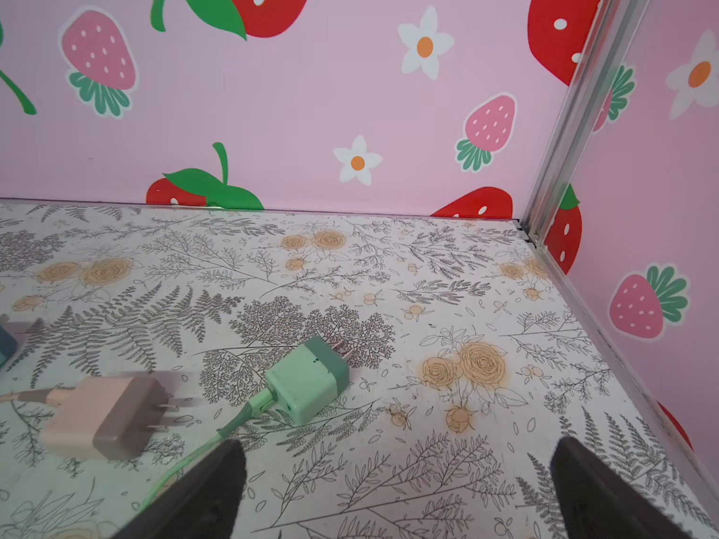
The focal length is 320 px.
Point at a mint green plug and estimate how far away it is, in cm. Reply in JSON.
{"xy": [308, 379], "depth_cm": 22.1}
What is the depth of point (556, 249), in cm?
45.5
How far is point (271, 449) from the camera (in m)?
0.213
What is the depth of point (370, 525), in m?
0.188
